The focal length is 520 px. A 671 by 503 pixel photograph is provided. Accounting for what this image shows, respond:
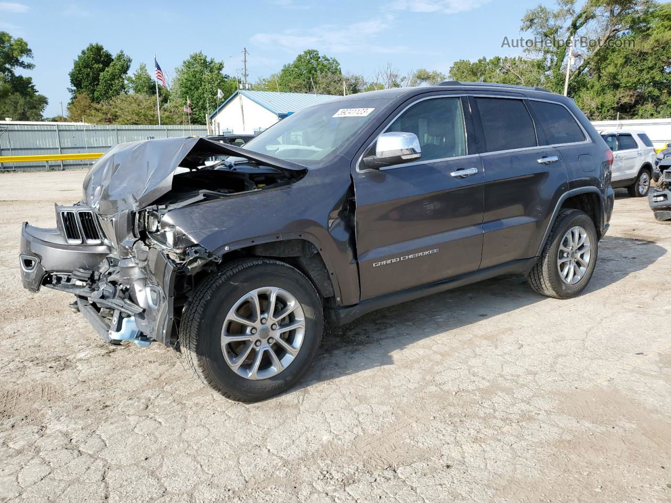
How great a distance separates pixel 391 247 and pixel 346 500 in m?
1.78

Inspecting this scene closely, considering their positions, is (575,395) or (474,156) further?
(474,156)

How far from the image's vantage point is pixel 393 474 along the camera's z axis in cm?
253

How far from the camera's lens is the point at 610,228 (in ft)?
29.2

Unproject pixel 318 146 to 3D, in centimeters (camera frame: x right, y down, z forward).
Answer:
(-12, -78, 384)

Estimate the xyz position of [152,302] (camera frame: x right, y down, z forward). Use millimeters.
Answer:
(-1072, 300, 3027)

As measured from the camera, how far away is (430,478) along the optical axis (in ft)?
8.20

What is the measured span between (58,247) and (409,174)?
2602mm

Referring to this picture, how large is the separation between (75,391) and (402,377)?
2.18 m

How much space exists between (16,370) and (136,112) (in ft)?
160

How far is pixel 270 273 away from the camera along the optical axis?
3.11 m

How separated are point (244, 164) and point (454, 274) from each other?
6.06 ft

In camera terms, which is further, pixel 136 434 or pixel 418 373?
pixel 418 373

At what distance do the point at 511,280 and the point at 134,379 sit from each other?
410 cm

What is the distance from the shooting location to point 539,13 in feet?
141

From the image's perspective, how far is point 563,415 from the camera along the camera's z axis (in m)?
3.01

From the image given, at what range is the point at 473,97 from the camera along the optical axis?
429 centimetres

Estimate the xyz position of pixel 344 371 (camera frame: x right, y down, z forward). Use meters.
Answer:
(0.06, 0.84, 3.62)

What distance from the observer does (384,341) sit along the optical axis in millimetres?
4117

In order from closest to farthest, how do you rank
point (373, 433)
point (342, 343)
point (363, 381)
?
point (373, 433) → point (363, 381) → point (342, 343)

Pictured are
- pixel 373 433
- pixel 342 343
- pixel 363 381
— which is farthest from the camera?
pixel 342 343

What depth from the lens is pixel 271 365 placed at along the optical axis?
10.7 ft
